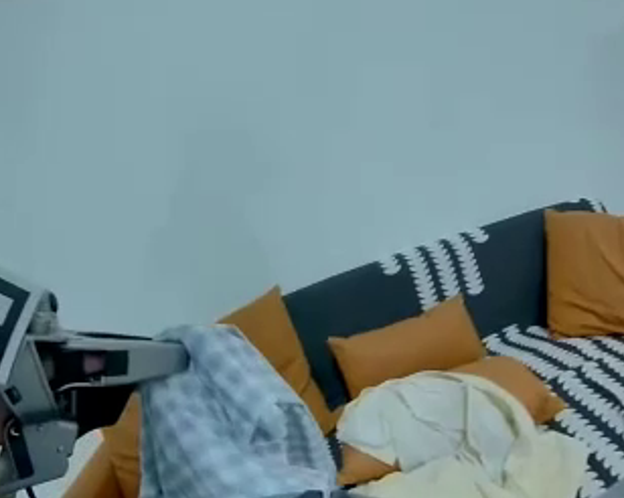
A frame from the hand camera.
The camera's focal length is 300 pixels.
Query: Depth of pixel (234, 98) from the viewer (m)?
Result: About 0.785 metres.
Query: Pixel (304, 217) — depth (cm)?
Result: About 80.7 centimetres.
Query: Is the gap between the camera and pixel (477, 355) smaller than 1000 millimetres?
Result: Yes.
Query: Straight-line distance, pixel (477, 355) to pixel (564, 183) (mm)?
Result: About 646 millimetres.
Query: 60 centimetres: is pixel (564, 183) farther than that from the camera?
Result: Yes.
